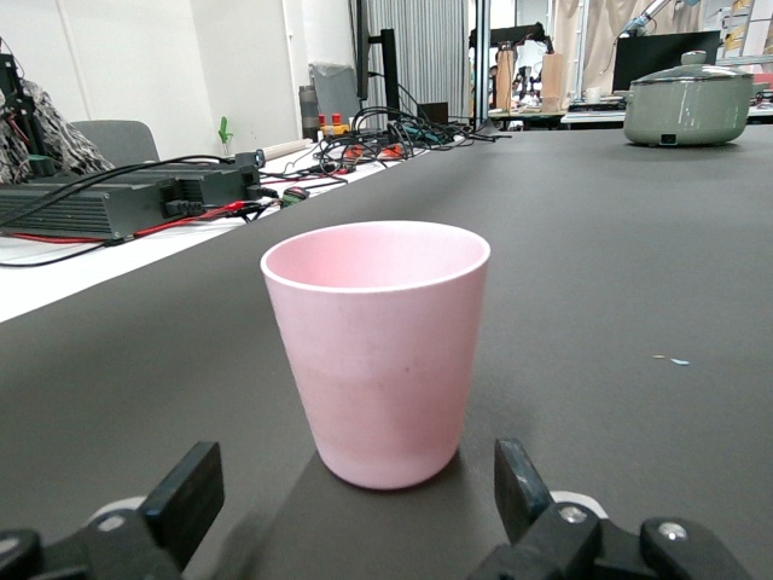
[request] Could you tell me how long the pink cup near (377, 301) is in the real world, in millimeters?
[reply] Around 99 mm.
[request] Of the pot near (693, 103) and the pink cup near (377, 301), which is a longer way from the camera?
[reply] The pot.
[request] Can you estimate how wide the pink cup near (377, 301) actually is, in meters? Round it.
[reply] Around 0.06 m.
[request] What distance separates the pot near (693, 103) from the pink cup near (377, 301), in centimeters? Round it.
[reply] Around 112 cm.
